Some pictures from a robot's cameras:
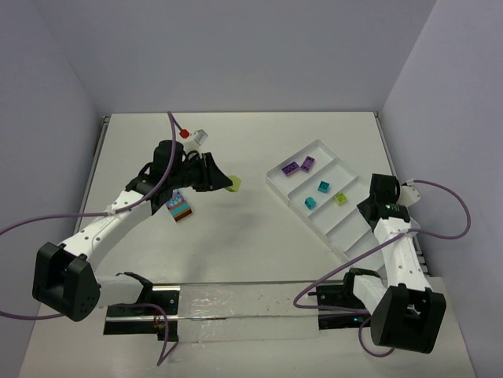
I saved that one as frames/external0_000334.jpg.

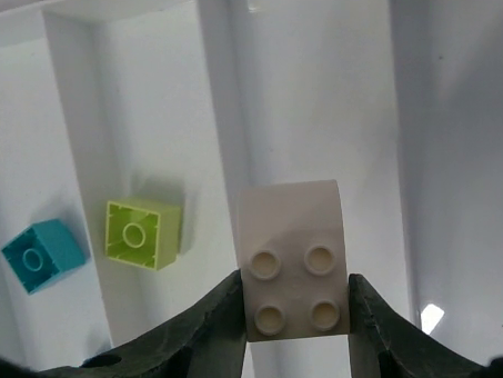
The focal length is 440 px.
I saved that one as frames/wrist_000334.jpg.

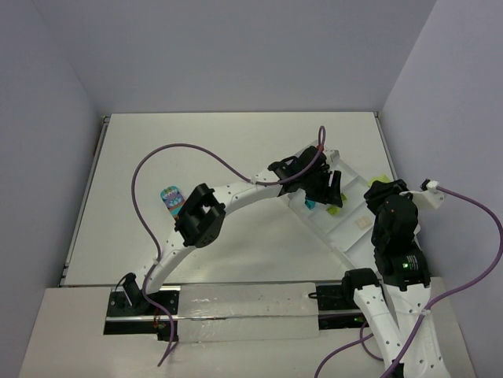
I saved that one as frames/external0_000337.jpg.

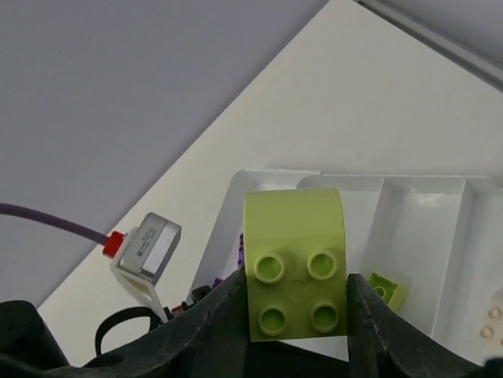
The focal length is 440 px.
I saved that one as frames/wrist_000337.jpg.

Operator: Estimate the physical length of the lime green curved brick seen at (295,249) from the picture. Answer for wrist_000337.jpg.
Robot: It's 4.7 centimetres long.
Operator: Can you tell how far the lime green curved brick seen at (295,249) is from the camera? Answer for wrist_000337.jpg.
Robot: 13.2 centimetres, roughly.
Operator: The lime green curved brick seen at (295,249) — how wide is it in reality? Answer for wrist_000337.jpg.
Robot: I'd estimate 3.1 centimetres.
